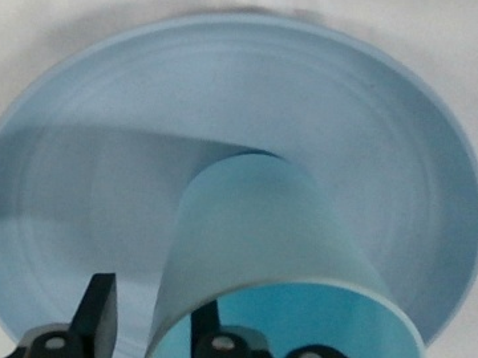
> In order to align with the cup at (266, 271), should the arm translate left or right?
Right.
> Say whether I should move up or down, in my camera's view, to point at the cup at (266, 271).
Up.
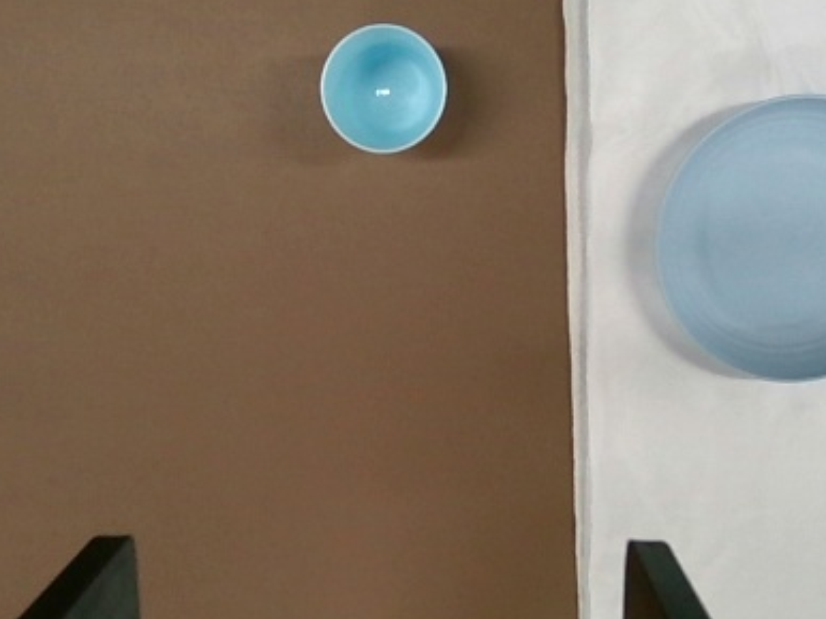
> Say whether I should move up or down, in my camera's view, to point at the cup at (384, 91).
Up.
